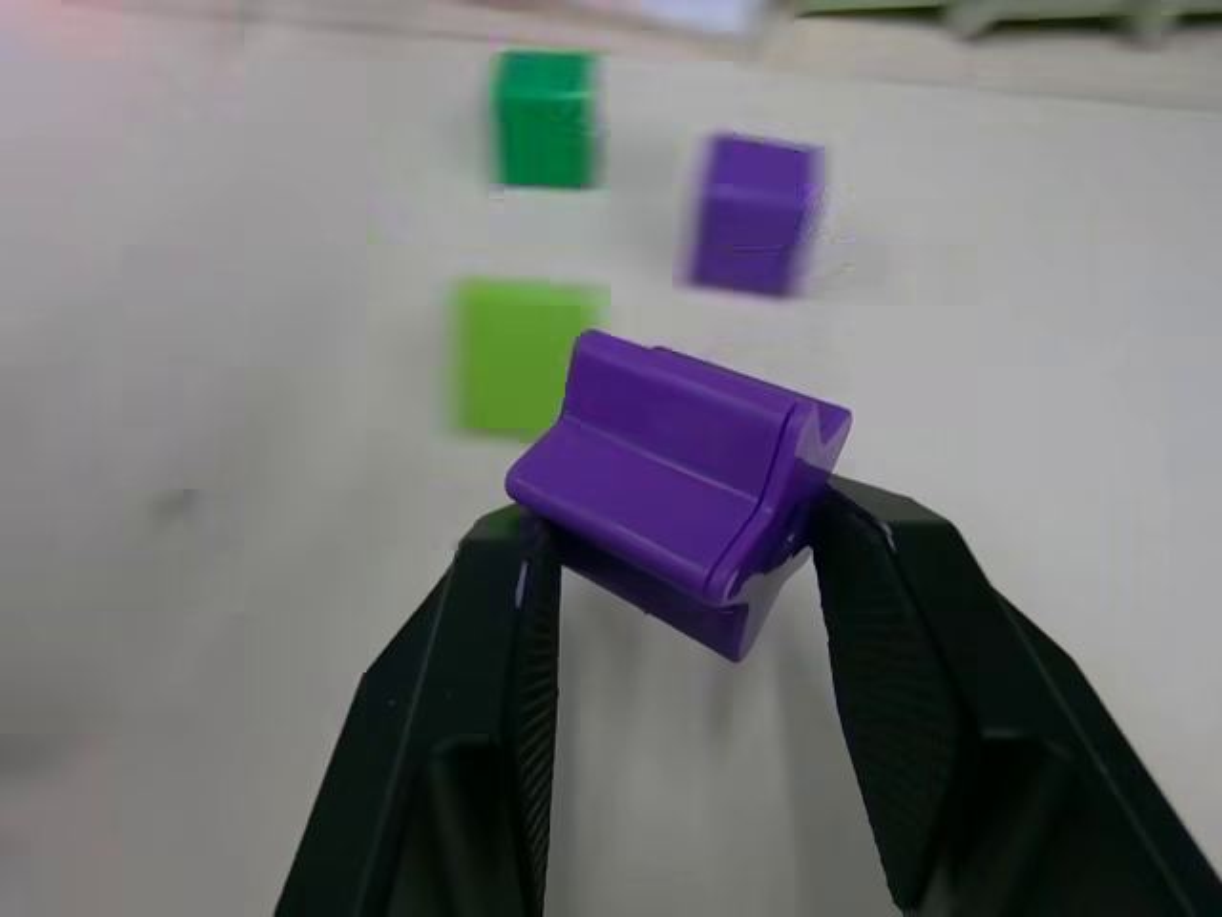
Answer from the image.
estimated depth of the purple star-shaped block: 85 millimeters
the purple star-shaped block span across: 35 millimeters
